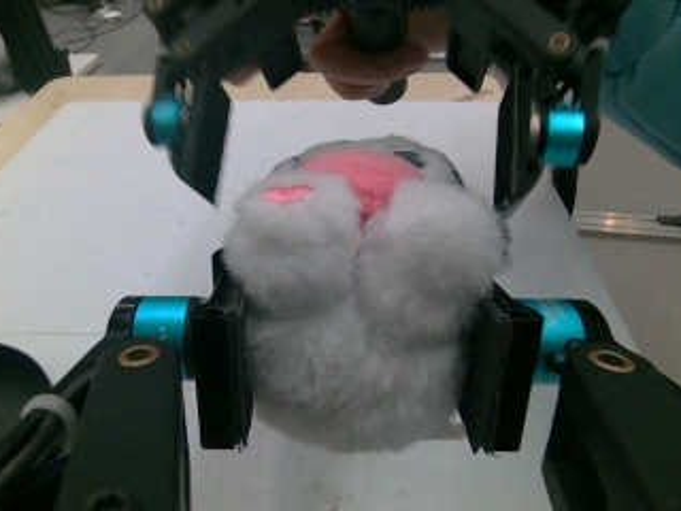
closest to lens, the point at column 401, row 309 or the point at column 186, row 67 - The point at column 401, row 309.
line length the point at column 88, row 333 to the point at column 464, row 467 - 9 inches.
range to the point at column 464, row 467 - 9 inches.
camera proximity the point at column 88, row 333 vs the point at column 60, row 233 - The point at column 88, row 333.
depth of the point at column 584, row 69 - 5 inches.
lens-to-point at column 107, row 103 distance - 20 inches.
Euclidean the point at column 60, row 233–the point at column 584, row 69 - 14 inches.
